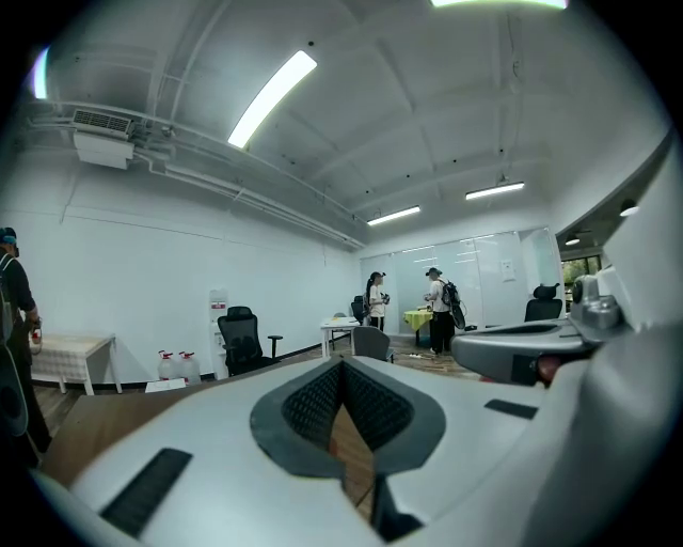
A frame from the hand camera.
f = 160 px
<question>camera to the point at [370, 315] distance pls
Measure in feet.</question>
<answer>About 9.5 feet from the camera.</answer>
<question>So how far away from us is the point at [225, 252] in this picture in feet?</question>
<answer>Estimated at 7.9 feet.</answer>
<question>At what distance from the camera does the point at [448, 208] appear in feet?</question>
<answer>The depth is 12.7 feet.</answer>
